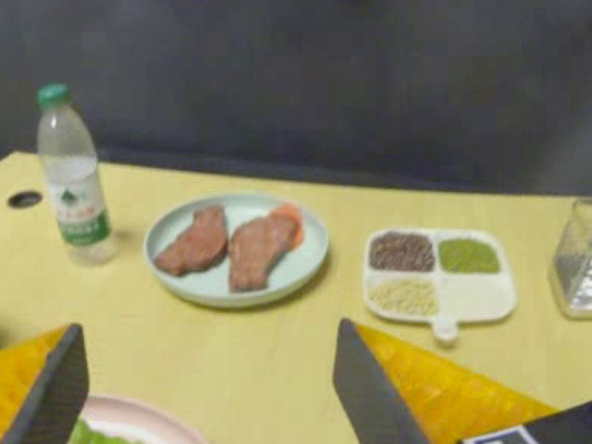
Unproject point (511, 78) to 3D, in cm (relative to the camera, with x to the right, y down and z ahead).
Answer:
(31.7, -21.8, 64.4)

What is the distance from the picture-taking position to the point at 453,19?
0.611 metres

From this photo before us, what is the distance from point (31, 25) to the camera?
71.3 cm

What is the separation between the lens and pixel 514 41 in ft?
2.005

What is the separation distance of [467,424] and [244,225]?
1.646 feet

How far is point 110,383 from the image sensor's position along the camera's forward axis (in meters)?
0.403

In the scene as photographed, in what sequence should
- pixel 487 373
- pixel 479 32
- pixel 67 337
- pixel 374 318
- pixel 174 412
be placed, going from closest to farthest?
pixel 67 337, pixel 174 412, pixel 487 373, pixel 374 318, pixel 479 32

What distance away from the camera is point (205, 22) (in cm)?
67.9

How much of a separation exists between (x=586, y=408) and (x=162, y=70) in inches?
30.56

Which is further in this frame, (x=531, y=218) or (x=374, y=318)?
(x=531, y=218)

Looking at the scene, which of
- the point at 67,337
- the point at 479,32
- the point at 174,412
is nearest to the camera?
the point at 67,337

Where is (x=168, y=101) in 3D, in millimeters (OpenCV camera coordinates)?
(-205, -222, 769)

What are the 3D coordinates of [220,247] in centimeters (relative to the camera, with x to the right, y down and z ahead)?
(-8.4, 3.5, 56.1)

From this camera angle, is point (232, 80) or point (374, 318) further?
point (232, 80)

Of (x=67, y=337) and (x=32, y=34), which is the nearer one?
(x=67, y=337)

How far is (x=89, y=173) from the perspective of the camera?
0.488 m

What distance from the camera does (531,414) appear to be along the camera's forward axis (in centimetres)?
9.7

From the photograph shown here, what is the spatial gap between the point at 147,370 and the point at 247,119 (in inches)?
19.15

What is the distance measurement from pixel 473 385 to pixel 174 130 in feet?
2.495

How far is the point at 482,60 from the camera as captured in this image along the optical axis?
638 millimetres

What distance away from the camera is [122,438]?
34.1 cm

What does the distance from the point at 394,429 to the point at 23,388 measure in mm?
85

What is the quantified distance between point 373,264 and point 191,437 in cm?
28.6
